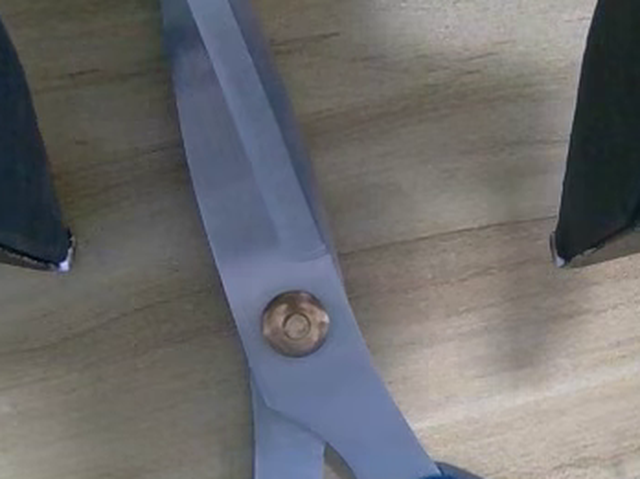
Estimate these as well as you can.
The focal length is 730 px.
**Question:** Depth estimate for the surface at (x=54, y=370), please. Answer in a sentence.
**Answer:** The surface at (x=54, y=370) sits about 11.8 cm away.

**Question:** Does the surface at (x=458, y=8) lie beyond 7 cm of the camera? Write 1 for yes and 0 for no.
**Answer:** 1

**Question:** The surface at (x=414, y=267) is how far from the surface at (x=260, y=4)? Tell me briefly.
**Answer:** 4.8 cm

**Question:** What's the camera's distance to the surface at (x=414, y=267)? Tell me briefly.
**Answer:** Roughly 12.2 cm from the viewpoint.

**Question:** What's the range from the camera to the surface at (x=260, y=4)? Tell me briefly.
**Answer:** Close to 11.6 cm.

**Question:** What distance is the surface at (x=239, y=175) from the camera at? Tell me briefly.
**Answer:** Approximately 11.0 cm.

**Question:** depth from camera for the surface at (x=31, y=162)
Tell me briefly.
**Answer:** 9.6 cm.

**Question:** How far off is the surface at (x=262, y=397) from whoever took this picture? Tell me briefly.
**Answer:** Looks like 11.2 cm.

